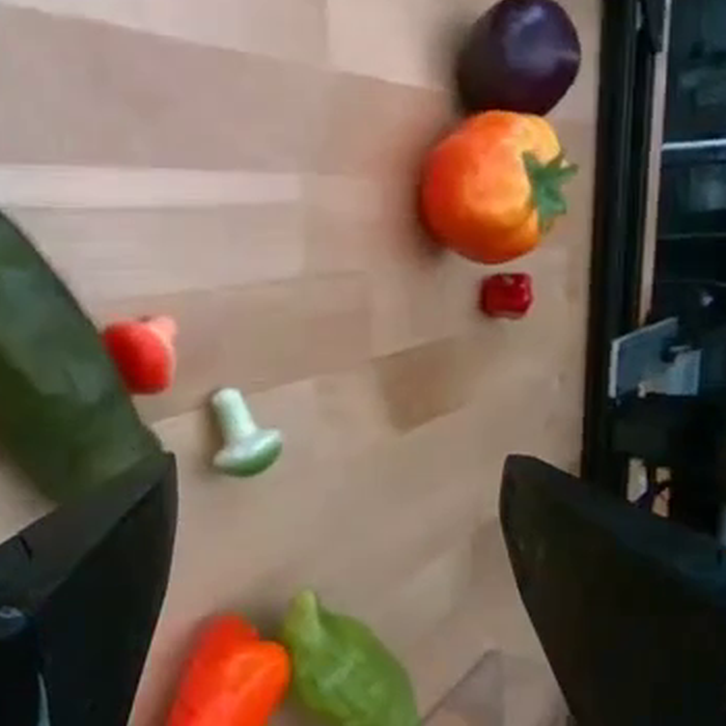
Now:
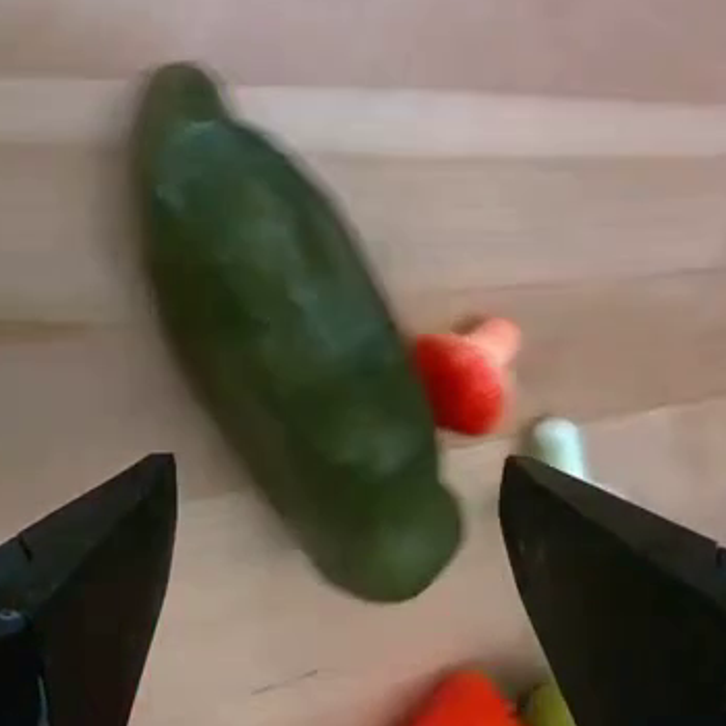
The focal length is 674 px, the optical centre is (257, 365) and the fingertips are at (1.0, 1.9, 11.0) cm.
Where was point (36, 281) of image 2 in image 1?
out of view
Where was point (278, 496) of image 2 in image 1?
[22, 457]
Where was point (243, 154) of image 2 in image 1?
out of view
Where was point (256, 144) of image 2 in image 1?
out of view
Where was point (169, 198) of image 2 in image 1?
out of view
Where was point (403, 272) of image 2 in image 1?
[84, 287]
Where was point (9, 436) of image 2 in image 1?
out of view
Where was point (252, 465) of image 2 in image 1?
out of view
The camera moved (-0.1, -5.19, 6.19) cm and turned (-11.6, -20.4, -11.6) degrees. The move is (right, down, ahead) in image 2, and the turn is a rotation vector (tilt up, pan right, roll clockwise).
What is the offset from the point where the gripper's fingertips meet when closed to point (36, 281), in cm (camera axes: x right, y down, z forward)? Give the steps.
In image 1: out of view, so can't triangulate
Depth ≈ 12.2 cm
Right of the camera = (x - centre x) · depth / focal length = (36 - 257) · 12.2 / 674 = -4.0 cm
Down from the camera = (y - centre y) · depth / focal length = (281 - 365) · 12.2 / 674 = -1.5 cm
From the fingertips = (right, down, depth) - fingertips = (-4.0, -1.5, 12.2) - (1.0, 1.9, 11.0) = (-5.0, -3.4, 1.2) cm
Between the fingers? no
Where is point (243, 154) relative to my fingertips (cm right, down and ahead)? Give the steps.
In image 1: out of view, so can't triangulate
Depth ≈ 11.4 cm
Right of the camera = (x - centre x) · depth / focal length = (243 - 257) · 11.4 / 674 = -0.2 cm
Down from the camera = (y - centre y) · depth / focal length = (154 - 365) · 11.4 / 674 = -3.6 cm
From the fingertips = (right, down, depth) - fingertips = (-0.2, -3.6, 11.4) - (1.0, 1.9, 11.0) = (-1.2, -5.5, 0.4) cm
Between the fingers? no
